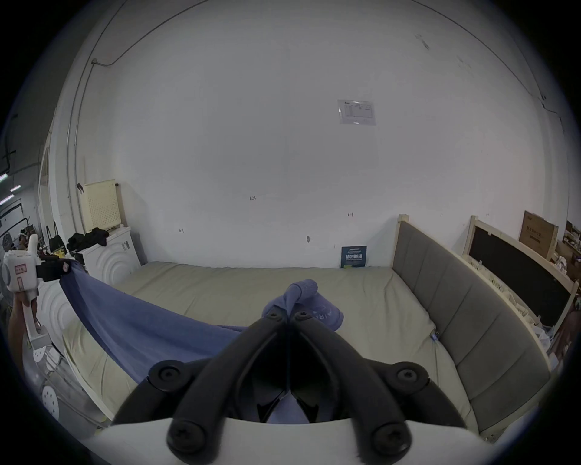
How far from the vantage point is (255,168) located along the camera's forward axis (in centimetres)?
99.0

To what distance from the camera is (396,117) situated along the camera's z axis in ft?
2.563

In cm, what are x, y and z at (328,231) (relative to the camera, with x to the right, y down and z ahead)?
(23.9, -0.6, 108.1)

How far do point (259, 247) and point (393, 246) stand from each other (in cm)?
93.4

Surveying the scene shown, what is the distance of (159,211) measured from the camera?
1.161 meters

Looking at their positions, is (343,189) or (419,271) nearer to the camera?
(419,271)

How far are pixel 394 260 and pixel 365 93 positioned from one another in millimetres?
1065

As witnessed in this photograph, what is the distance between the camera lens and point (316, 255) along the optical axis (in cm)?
114.5

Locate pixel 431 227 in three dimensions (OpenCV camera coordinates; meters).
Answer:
(1.022, -0.036, 0.983)

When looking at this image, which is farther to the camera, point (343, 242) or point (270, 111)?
point (343, 242)

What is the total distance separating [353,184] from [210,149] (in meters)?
0.944

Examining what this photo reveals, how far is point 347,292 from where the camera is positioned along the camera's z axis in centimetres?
82.4

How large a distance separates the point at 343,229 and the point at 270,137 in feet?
2.366

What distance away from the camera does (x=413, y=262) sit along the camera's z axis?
74.0 cm

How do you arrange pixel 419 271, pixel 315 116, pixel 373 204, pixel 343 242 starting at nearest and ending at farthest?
pixel 419 271 < pixel 315 116 < pixel 373 204 < pixel 343 242

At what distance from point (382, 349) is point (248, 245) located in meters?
0.990

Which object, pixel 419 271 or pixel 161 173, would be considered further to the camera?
pixel 161 173

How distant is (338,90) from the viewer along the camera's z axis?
773 mm

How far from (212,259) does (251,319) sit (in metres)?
0.712

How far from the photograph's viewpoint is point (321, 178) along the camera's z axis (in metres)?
0.975

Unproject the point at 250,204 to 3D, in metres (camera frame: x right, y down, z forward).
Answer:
(-0.255, -0.178, 1.069)

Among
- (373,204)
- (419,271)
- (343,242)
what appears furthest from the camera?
(343,242)

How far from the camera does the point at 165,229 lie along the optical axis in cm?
120.7
